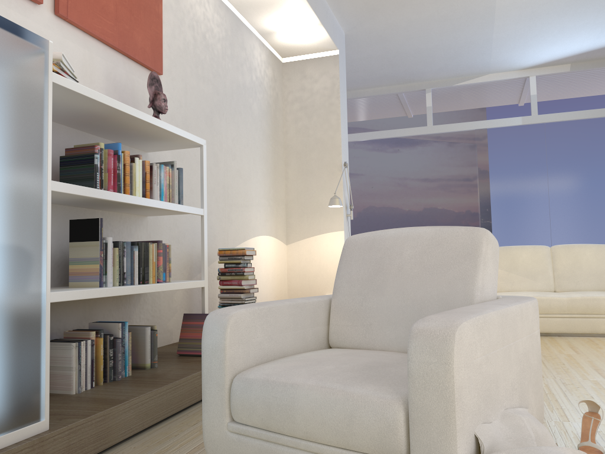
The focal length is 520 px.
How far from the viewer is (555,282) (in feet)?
17.5

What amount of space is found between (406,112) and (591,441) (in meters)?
8.34

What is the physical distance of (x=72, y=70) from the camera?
2.54 m

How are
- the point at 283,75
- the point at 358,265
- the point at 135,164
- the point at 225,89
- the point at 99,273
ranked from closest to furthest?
1. the point at 358,265
2. the point at 99,273
3. the point at 135,164
4. the point at 225,89
5. the point at 283,75

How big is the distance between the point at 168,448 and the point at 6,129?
1.33m

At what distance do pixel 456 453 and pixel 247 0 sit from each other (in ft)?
15.4

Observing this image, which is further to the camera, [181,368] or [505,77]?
[505,77]

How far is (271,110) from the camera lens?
5.98 meters

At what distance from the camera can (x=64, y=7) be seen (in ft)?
9.46

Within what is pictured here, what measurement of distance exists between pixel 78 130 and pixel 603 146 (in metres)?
7.31

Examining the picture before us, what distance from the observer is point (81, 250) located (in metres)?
2.59

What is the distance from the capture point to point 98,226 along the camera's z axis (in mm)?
2563

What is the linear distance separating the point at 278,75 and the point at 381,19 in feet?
4.56

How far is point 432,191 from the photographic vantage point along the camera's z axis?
14261 mm

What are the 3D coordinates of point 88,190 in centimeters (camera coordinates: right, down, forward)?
(-98, -17, 240)

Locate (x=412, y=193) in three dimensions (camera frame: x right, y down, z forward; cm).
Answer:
(293, -89, 1401)

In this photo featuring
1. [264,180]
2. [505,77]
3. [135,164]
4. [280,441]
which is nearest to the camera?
[280,441]

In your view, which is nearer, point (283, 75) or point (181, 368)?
point (181, 368)

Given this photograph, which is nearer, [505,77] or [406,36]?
[406,36]

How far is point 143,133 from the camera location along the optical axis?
3107mm

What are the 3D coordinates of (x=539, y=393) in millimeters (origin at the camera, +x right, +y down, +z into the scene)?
(830, 584, 1834)

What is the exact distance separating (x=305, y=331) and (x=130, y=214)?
1.84 metres

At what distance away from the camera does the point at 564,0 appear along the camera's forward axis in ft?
19.2
